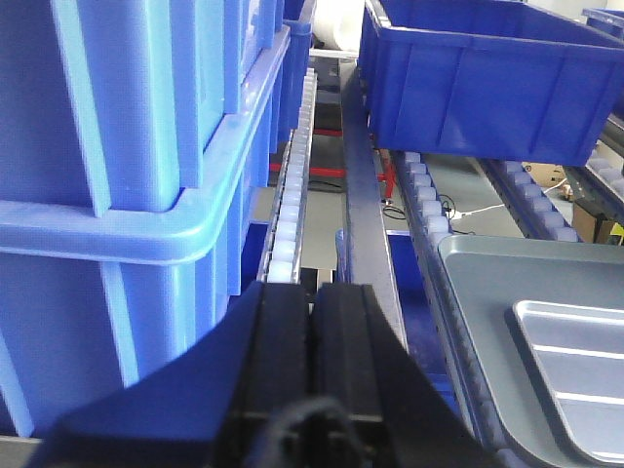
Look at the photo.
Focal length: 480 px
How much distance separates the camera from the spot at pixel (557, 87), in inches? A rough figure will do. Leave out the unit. 25
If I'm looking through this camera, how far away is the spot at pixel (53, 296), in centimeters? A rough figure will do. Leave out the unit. 23
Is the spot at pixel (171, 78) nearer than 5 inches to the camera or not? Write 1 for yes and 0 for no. 0
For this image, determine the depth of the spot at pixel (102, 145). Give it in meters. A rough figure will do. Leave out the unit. 0.20
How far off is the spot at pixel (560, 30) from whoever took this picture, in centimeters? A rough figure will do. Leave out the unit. 81
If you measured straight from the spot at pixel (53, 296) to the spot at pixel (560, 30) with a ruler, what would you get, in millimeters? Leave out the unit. 873
